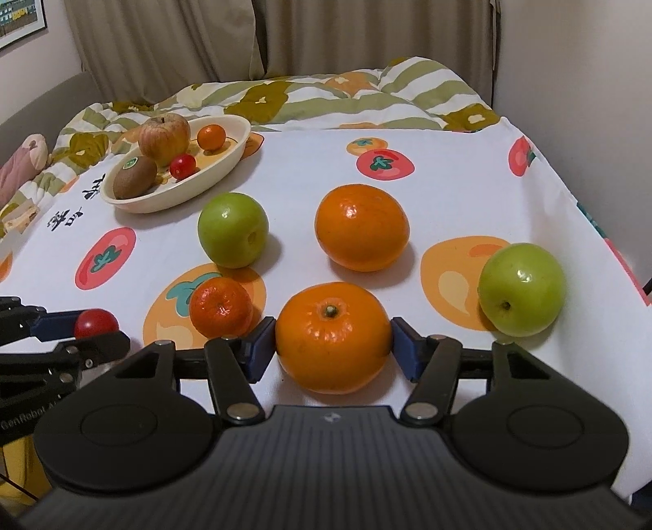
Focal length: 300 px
Let me know the depth of the green apple at (x=233, y=230). Give it in centimetres. Roughly is fine. Answer: 19
Estimate how far from the lens the blanket at (x=326, y=96) is. Give it in centimetres. Roughly is fine. Answer: 82
camera to the small mandarin at (x=221, y=306) distance pls
Give it in centimetres. Roughly is fine. Answer: 16
Estimate the camera's range to the brown kiwi at (x=134, y=177). Give it in centimetres. Roughly is fine. Answer: 28
Estimate, in the real 3D scene, the distance from the brown kiwi at (x=134, y=177) to the green apple at (x=233, y=230). Give it in centimetres. Roughly is fine. Answer: 19
the depth at the tiny orange at (x=211, y=136), in centimetres? Roughly is fine. Answer: 33
Can you tell how far the cream oval dish at (x=228, y=163) is from the camera, in centimetres? Roughly is fine. Answer: 28
